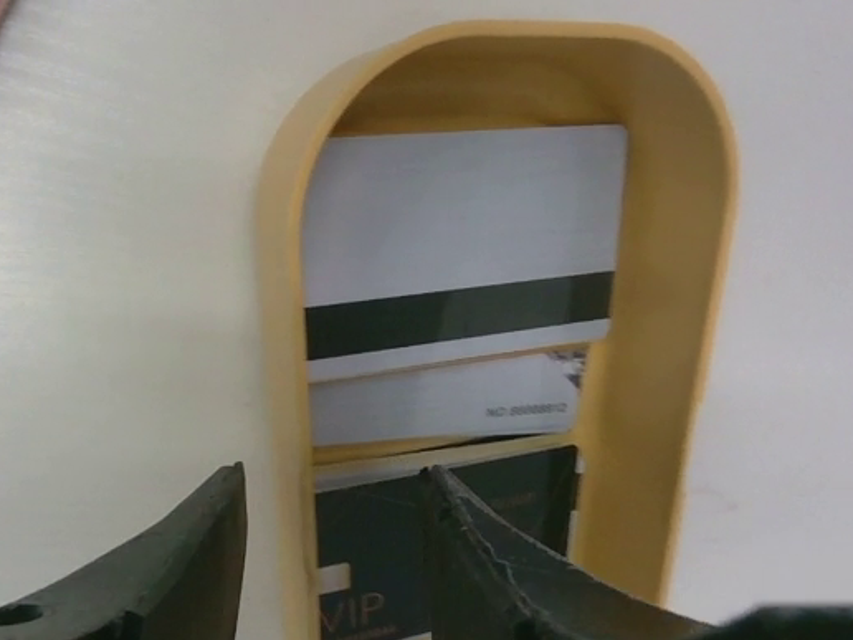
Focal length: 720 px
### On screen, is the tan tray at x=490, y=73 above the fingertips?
yes

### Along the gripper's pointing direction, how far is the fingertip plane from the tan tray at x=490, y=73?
around 6.9 cm

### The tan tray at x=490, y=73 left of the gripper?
no

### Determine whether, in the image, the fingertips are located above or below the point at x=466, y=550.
above

